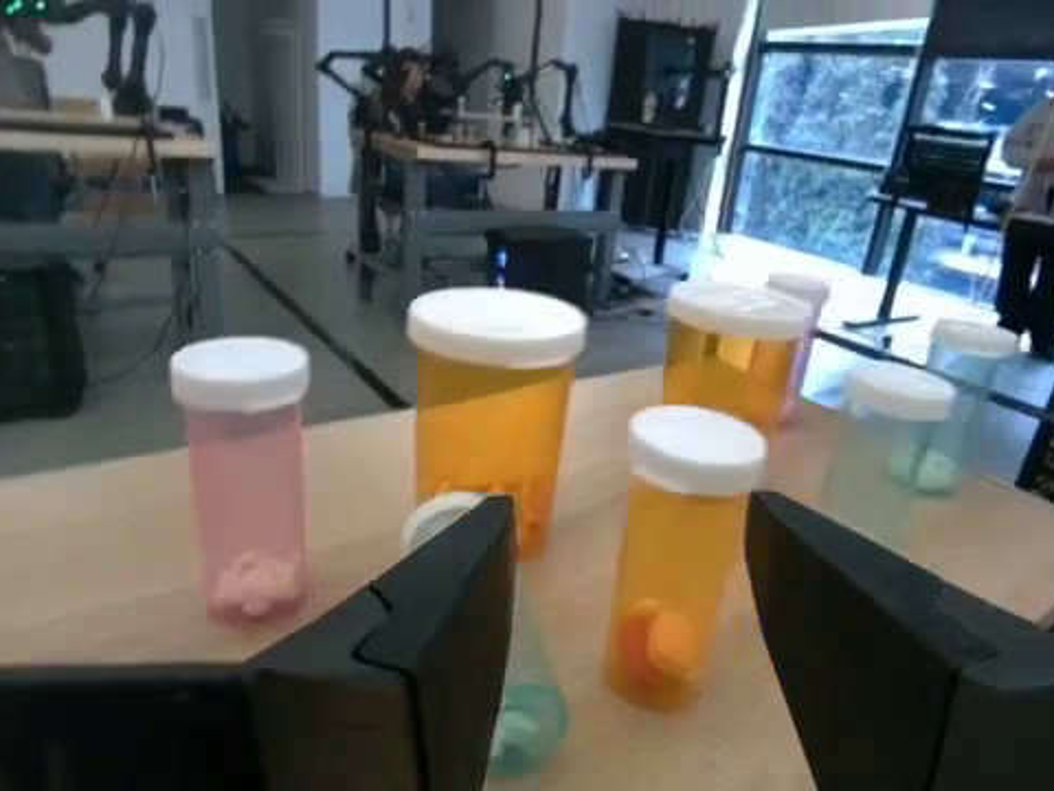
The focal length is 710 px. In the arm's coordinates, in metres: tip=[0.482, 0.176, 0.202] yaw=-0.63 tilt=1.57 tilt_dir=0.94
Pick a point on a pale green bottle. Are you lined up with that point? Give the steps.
Pale green bottle: at (525, 708)
Spot straight below the gripper: below the picture
Gap right in the picture ~ -0.010 m
Gap up in the picture ~ 0.022 m
Picture right, in the arm's axes = (cos(yaw), sin(yaw)) = (cos(-0.63), sin(-0.63)) = (0.808, -0.589)
Picture up, in the arm's axes = (-sin(yaw), cos(yaw)) = (0.589, 0.808)
Move = gap right * picture right + gap up * picture up = -0.010 * (0.808, -0.589) + 0.022 * (0.589, 0.808) = (0.005, 0.024) m
Target = tip + move = (0.482, 0.176) + (0.005, 0.024) = (0.487, 0.200) m
Distance to move = sqrt(0.005**2 + 0.024**2) = 0.025 m
Lined up (within 0.02 m)? 0.025 >= 0.02, so no
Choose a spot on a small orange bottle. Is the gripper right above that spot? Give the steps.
Small orange bottle: at (679, 559)
Spot straight below the gripper: below the picture
Gap right in the picture ~ 0.016 m
Gap up in the picture ~ 0.026 m
Picture right, in the arm's axes = (cos(yaw), sin(yaw)) = (cos(-0.63), sin(-0.63)) = (0.808, -0.589)
Picture up, in the arm's axes = (-sin(yaw), cos(yaw)) = (0.589, 0.808)
Move = gap right * picture right + gap up * picture up = 0.016 * (0.808, -0.589) + 0.026 * (0.589, 0.808) = (0.028, 0.012) m
Target = tip + move = (0.482, 0.176) + (0.028, 0.012) = (0.510, 0.188) m
Distance to move = sqrt(0.028**2 + 0.012**2) = 0.030 m
Lined up (within 0.02 m)? 0.030 >= 0.02, so no
